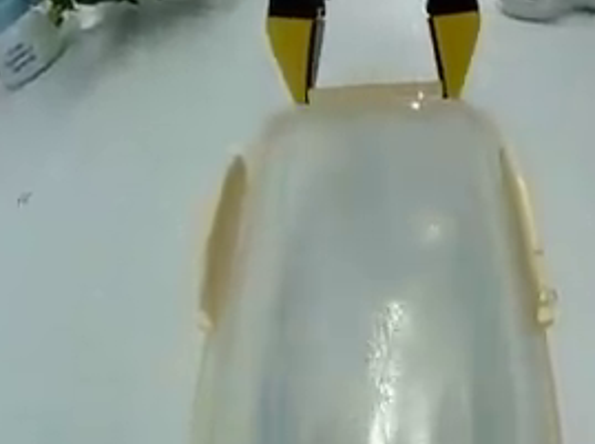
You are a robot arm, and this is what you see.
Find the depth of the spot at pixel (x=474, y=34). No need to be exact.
7 in
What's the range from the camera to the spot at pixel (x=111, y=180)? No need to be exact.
15 in
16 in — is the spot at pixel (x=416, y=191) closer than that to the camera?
Yes
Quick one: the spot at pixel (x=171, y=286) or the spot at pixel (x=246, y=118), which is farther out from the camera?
The spot at pixel (x=246, y=118)
